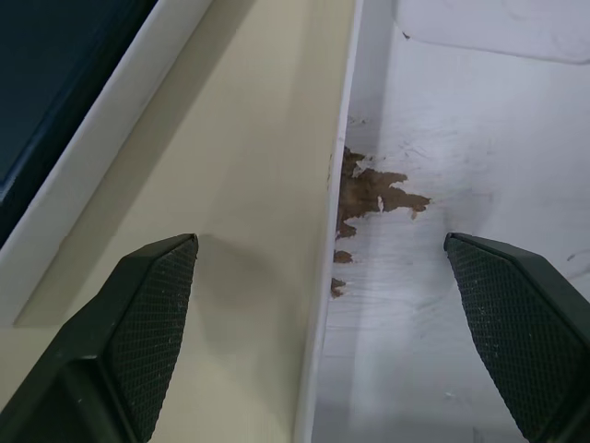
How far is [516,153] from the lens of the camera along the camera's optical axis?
0.118m

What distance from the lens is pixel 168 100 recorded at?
11.8 centimetres

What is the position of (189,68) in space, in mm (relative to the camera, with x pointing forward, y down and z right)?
(121, -51, -34)

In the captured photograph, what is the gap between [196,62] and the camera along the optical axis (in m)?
0.122

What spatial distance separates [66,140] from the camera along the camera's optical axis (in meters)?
0.089

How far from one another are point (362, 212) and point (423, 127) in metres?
0.035

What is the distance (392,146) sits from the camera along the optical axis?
4.61 inches

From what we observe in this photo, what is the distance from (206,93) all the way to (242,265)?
5.8 cm

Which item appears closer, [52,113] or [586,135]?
[52,113]

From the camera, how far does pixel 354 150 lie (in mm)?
118

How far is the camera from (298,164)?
0.117 meters

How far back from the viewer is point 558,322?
0.201 feet

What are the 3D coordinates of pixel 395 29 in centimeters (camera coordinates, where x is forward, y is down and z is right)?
(12.6, -6.7, 3.7)

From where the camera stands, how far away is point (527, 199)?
0.116 m

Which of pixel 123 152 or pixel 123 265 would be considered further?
pixel 123 152

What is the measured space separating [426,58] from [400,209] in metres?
0.055

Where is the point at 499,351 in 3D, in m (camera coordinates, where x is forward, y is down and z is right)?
(0.078, 0.028, 0.045)

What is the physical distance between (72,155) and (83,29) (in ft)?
0.105

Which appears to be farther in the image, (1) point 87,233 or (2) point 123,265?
(1) point 87,233

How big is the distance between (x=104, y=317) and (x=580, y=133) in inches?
5.91

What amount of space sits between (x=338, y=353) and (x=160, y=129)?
8.8 centimetres
